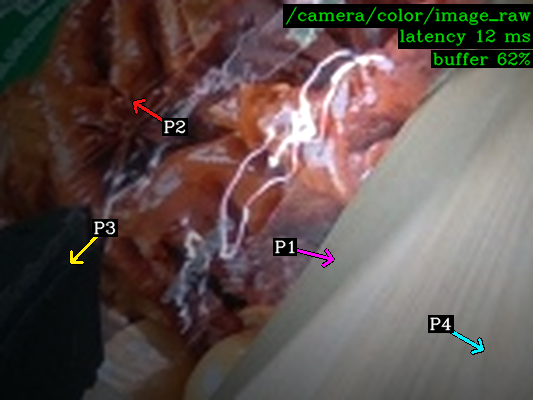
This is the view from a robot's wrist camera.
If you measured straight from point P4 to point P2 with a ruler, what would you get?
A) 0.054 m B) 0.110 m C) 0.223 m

B) 0.110 m

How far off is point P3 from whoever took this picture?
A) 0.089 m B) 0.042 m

A) 0.089 m

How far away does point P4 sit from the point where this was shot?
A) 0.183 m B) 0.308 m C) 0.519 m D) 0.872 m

A) 0.183 m

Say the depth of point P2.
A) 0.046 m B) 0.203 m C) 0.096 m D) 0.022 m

B) 0.203 m

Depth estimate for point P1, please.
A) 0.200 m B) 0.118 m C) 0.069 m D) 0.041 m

A) 0.200 m

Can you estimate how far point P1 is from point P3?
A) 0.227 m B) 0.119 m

B) 0.119 m

